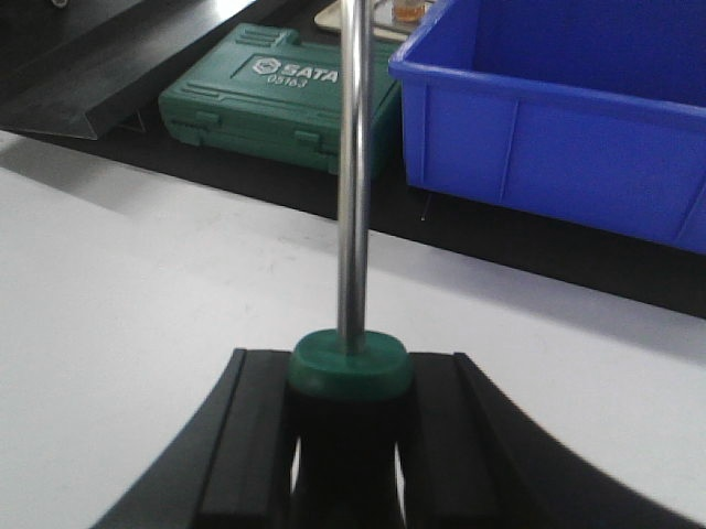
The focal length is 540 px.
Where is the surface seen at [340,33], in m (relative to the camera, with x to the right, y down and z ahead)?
(-0.025, -0.414, 1.064)

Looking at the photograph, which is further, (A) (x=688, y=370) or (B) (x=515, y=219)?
(B) (x=515, y=219)

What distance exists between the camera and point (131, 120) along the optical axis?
0.845 metres

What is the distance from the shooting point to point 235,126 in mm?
770

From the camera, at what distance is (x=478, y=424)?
0.093 m

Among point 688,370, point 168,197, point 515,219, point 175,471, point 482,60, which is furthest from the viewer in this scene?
point 482,60

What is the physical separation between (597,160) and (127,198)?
2.079 feet

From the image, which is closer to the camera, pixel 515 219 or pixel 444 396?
pixel 444 396

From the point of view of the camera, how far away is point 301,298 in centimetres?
65.4

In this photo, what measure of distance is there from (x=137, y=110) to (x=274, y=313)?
0.398m

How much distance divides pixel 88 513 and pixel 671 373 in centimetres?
56.9

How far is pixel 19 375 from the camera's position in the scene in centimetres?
59.6

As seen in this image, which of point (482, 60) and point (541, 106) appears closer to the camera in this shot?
point (541, 106)

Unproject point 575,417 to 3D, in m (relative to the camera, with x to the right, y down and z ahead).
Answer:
(0.213, 0.164, 0.528)

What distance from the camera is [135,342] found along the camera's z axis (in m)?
0.621

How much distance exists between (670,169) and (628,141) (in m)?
0.051

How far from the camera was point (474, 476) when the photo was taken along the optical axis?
0.083 metres

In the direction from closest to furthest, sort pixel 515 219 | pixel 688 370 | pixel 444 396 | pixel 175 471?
pixel 175 471, pixel 444 396, pixel 688 370, pixel 515 219

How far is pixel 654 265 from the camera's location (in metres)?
0.622

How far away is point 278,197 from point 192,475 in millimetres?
713

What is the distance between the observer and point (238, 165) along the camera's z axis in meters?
0.804

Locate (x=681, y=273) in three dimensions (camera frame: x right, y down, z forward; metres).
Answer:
(0.365, 0.031, 0.613)

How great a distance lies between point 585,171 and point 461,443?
1.878 ft
